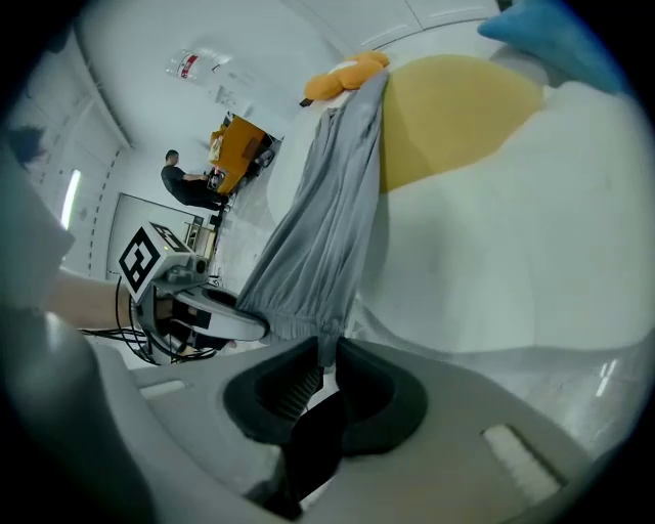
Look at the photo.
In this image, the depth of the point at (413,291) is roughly 142 millimetres.
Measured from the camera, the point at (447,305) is 116 millimetres away.
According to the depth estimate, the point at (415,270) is 143 millimetres from the camera.
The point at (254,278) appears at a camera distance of 166 millimetres.
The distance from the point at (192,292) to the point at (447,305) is 259 millimetres.
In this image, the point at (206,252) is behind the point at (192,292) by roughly 2868 millimetres.
